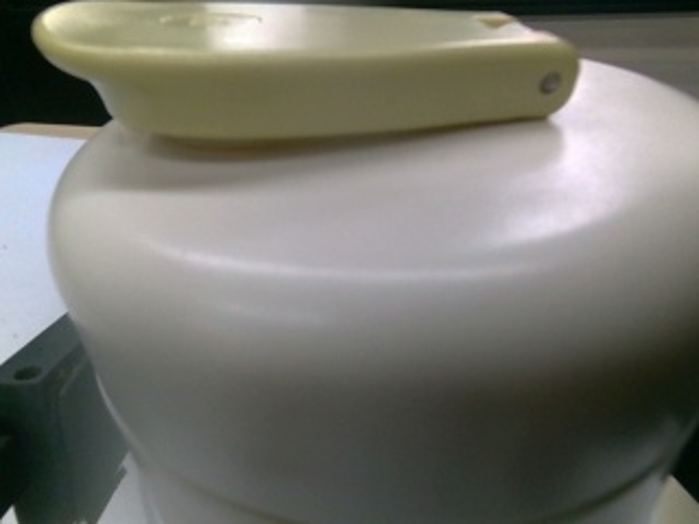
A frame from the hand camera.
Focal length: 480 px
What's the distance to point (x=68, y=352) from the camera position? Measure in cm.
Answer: Depth: 6.6 centimeters.
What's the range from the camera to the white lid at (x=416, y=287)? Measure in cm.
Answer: Roughly 4.5 centimeters from the viewpoint.
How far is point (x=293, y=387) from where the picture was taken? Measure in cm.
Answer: 4.5 centimeters or so.
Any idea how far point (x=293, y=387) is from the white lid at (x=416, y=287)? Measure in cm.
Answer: 1.5 centimeters
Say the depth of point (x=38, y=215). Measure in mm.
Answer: I'd estimate 333 millimeters.
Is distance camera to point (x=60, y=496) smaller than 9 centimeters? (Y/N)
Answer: Y
